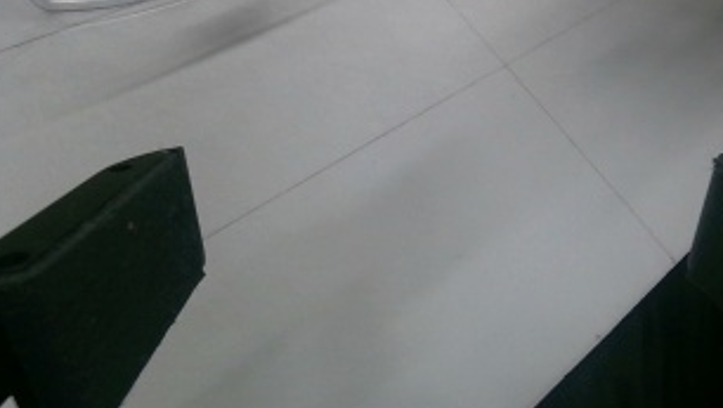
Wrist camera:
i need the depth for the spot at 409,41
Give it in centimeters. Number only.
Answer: 21.5
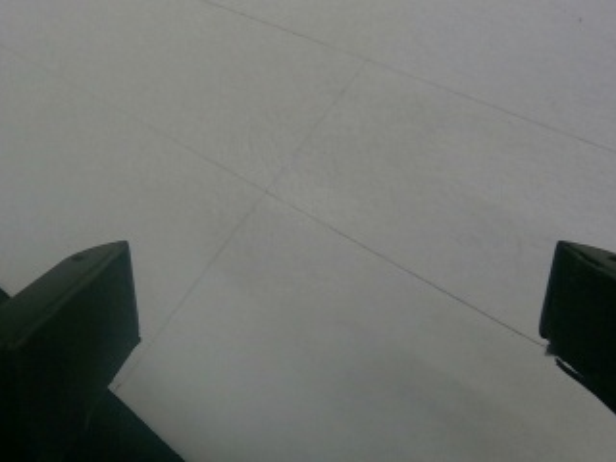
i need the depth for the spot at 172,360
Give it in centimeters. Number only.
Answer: 17.4
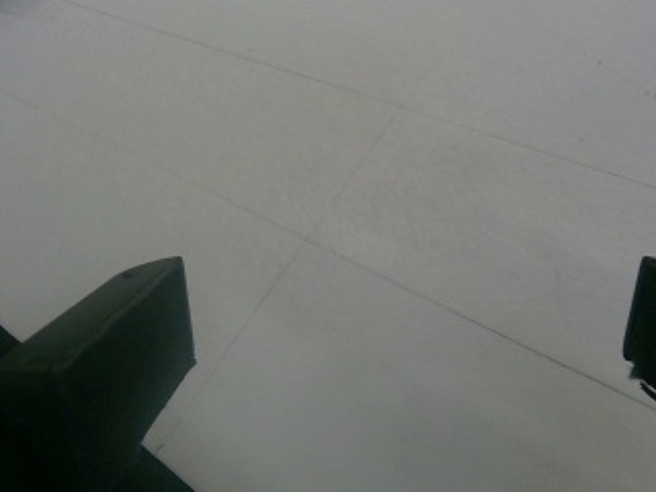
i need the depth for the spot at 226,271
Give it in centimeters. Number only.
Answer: 21.6
